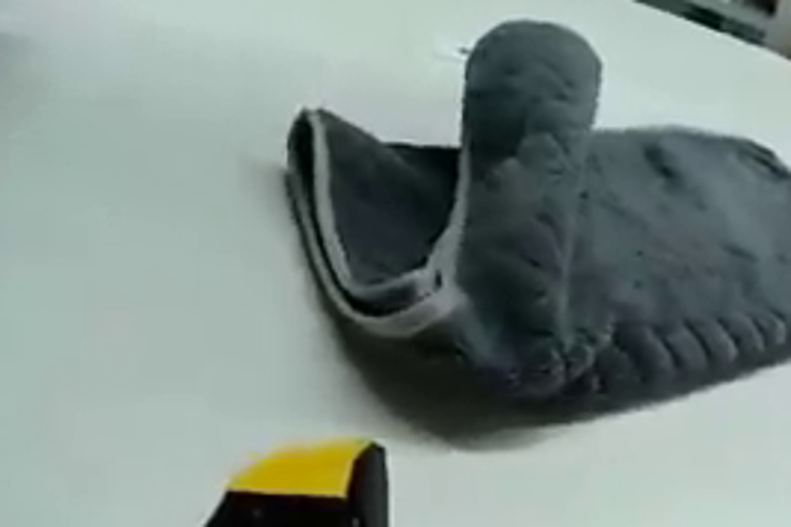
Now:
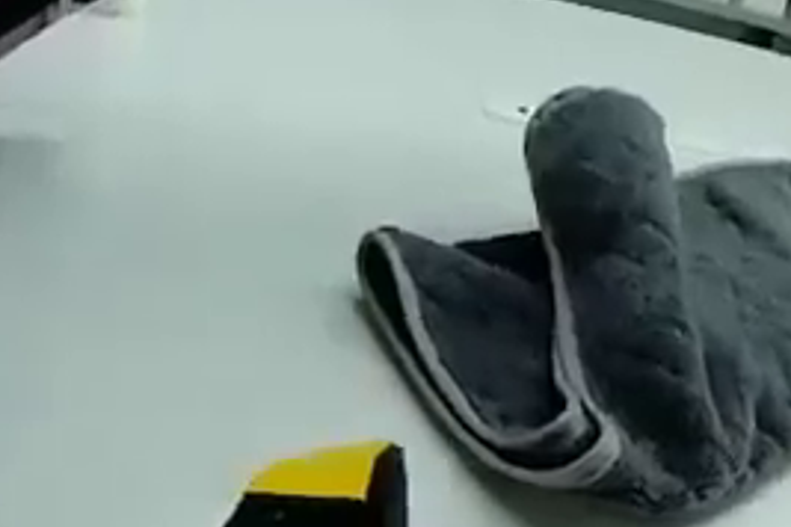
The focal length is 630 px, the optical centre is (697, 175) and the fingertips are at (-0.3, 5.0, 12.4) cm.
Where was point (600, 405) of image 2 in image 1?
[458, 280]
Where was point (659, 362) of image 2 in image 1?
[521, 253]
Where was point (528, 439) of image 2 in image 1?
[378, 291]
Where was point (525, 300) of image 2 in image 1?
[427, 192]
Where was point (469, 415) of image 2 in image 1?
[342, 271]
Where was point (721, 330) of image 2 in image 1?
[608, 257]
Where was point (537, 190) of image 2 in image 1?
[465, 107]
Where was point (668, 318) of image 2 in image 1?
[541, 215]
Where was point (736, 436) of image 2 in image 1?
[582, 341]
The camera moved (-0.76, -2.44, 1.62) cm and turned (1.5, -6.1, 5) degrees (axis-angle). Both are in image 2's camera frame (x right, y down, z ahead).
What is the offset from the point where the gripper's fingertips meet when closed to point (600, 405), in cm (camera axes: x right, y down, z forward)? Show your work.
In image 1: (458, 280)
Lens distortion: too large to triangulate
Depth ≈ 19.9 cm
Right of the camera ≈ -3.2 cm
Down from the camera ≈ 7.7 cm
Offset = (right, down, depth) − fingertips = (-3.2, 7.7, 19.9) − (-0.3, 5.0, 12.4) = (-2.9, 2.7, 7.5) cm
Between the fingers? no
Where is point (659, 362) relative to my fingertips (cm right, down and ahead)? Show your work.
In image 1: (521, 253)
Lens distortion: small
Without the rotation = (521, 253) rotated by (-1.5, 6.1, -5) degrees = (599, 280)
Parallax in y = 280 − 362 = -82 px
Pixels from centre = 280 − 175 = 105 px
Depth = (focal length × move down − pixels from centre × move ahead) ÷ parallax = (630 × (-2.44) − 105 × 1.62) ÷ (-82) = (-1537.2 − 170.1) ÷ (-82) = -1707.3 ÷ (-82) = 20.8 cm
Right of the camera ≈ -1.3 cm
Down from the camera ≈ 6.4 cm
Offset = (right, down, depth) − fingertips = (-1.3, 6.4, 20.8) − (-0.3, 5.0, 12.4) = (-1.0, 1.4, 8.4) cm
Between the fingers? no
